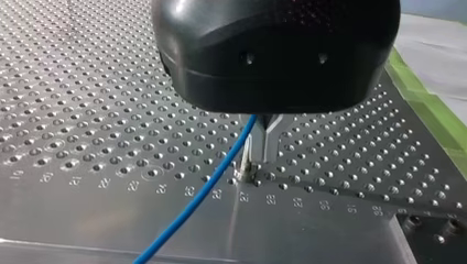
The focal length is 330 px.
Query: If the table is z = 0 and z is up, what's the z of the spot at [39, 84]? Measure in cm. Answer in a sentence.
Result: It's 0.0 centimeters up.
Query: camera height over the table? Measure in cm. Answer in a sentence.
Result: The camera is at 17.6 centimeters.
